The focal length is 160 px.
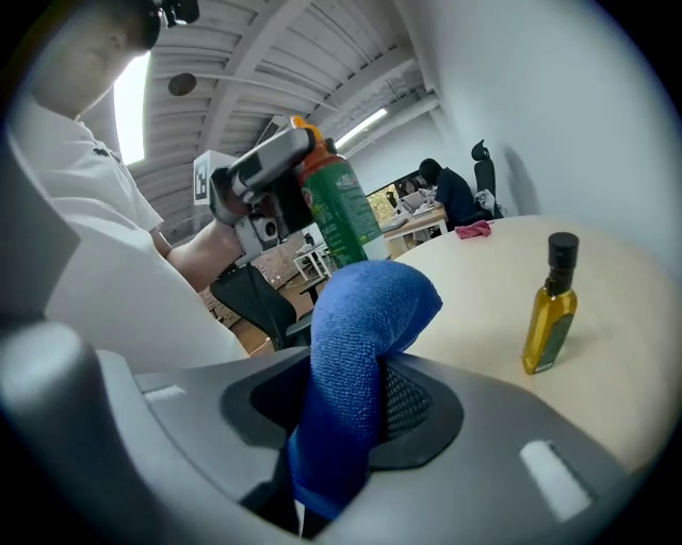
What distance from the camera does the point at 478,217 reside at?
3.460 ft

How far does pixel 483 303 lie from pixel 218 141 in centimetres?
262.2

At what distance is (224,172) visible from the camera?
5.66 inches

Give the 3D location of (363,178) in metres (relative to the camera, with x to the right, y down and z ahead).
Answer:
(0.537, -2.326, 3.780)

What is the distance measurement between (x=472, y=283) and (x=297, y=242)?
5.432 m

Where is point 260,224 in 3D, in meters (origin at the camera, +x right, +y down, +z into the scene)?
(-0.097, -0.053, 0.174)

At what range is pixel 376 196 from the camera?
3.896 m

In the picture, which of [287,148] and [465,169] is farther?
[465,169]

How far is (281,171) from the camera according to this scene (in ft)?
0.442

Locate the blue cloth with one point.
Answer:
(357, 363)

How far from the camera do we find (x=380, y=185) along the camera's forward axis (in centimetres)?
370.1

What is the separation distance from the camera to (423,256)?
680mm

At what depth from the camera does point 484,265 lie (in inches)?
15.94

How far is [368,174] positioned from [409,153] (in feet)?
3.654

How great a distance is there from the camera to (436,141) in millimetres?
2560

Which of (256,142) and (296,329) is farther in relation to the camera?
(256,142)

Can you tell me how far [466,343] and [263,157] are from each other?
0.422 meters

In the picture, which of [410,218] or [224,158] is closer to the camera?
[224,158]
